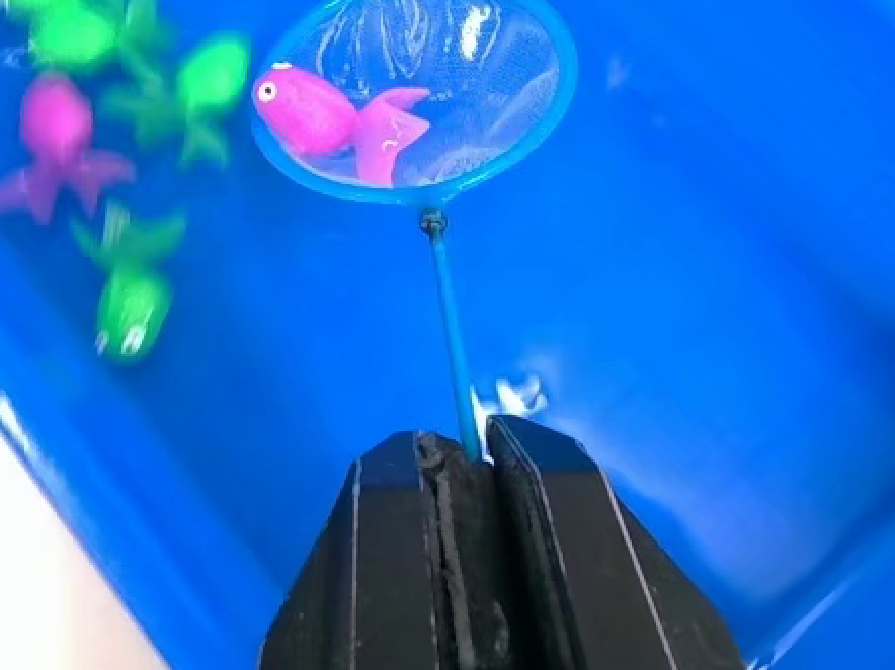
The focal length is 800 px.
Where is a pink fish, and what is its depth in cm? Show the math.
Position in the image: (312, 118)
Endpoints: (258, 111), (413, 140)
Size in the image = sqrt((413 - 258)^2 + (140 - 111)^2) = 158 px
Real size: about 3.6 cm
Depth = focal length * real size / size in the image = 800 * 3.6 / 158 = 18.2 cm
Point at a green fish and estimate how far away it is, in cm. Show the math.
Position in the image: (136, 296)
Endpoints: (107, 356), (131, 212)
Size in the image = sqrt((131 - 107)^2 + (356 - 212)^2) = 146 px
Real size: about 3.7 cm
Depth = focal length * real size / size in the image = 800 * 3.7 / 146 = 20.3 cm
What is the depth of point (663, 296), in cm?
19.6
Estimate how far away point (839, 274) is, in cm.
19.6
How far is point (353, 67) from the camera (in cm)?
18.1
